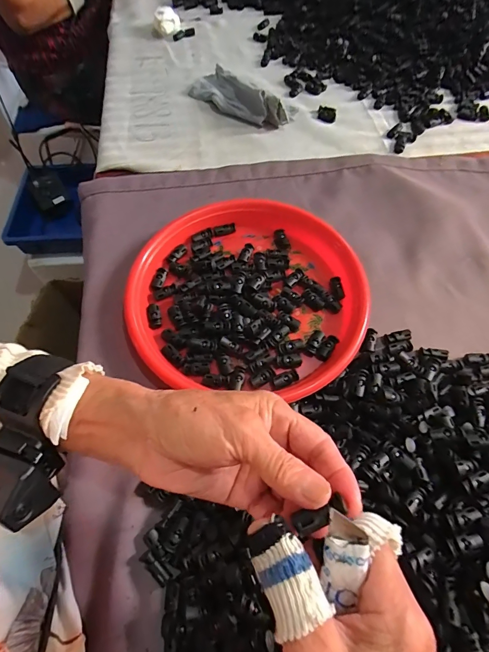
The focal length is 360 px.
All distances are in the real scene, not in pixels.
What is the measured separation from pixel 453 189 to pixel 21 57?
0.980 metres

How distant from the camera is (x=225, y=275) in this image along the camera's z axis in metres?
0.419

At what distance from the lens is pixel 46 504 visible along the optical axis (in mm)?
216

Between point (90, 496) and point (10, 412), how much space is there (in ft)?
0.479

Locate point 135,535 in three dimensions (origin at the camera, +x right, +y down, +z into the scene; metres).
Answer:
(-0.092, 0.177, 0.303)

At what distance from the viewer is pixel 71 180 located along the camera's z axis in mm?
870

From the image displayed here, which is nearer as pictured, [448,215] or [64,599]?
[64,599]

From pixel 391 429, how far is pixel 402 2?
72.1 centimetres

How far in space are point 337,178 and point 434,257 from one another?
6.77 inches

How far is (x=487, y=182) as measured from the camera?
500 millimetres

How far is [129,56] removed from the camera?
66.7cm

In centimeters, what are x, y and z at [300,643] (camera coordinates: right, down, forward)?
(2.3, 12.9, 14.7)

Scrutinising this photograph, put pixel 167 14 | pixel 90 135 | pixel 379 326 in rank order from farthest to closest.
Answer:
pixel 90 135 → pixel 167 14 → pixel 379 326

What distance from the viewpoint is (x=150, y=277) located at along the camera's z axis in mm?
419

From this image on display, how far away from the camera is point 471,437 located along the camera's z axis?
30.4cm

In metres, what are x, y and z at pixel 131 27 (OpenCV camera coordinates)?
(-0.229, -0.600, 0.726)

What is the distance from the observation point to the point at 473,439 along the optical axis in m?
0.302

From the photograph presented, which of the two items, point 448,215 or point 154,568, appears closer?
point 154,568

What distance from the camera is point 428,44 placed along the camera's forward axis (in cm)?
60.4

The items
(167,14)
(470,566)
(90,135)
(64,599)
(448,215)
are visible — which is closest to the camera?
(470,566)

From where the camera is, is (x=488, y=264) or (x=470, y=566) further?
(x=488, y=264)

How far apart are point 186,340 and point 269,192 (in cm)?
25.9

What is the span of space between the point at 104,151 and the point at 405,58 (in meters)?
0.519
